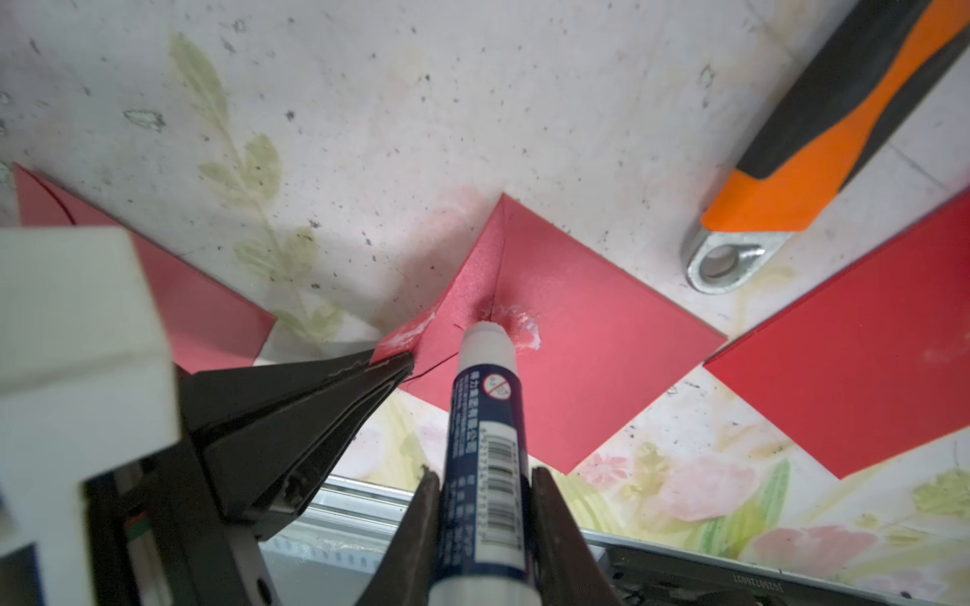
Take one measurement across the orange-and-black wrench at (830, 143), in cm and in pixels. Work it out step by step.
Real size ≈ 2.7 cm
Opposite edges: (780, 101), (859, 168)
Size in the image = √((859 - 780)² + (168 - 101)²) = 104 px
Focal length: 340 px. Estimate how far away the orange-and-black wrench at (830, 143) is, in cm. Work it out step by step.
Depth = focal length · real size / size in the image = 340 · 2.7 / 104 = 8.8 cm
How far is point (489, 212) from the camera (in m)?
0.126
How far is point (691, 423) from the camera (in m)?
0.170
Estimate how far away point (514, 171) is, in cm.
11.8
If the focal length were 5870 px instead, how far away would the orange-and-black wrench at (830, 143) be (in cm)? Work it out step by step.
Depth = focal length · real size / size in the image = 5870 · 2.7 / 104 = 152.4 cm
